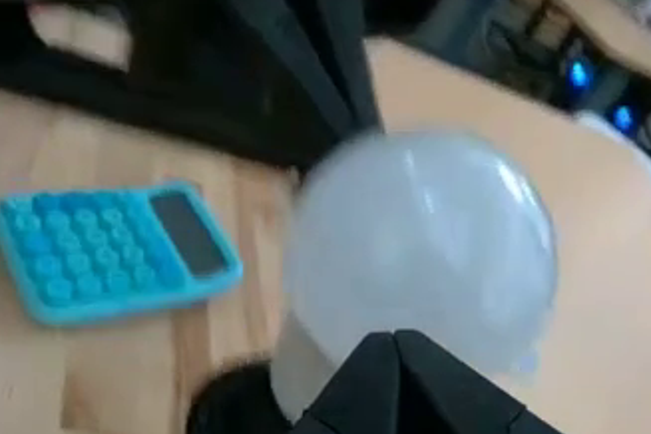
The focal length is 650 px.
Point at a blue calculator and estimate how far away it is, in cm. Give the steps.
Location: (114, 249)
Edges: (6, 265), (223, 234)
Size in pixels = √((223 - 6)² + (265 - 234)²) = 219 px
Physical size ≈ 16.0 cm
Distance = focal length · physical size / size in pixels = 650 · 16.0 / 219 = 47.5 cm
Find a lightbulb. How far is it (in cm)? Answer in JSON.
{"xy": [421, 273], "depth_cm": 13.6}
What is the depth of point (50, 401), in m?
0.38
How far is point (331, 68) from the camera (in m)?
0.18
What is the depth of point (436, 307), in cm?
13.5
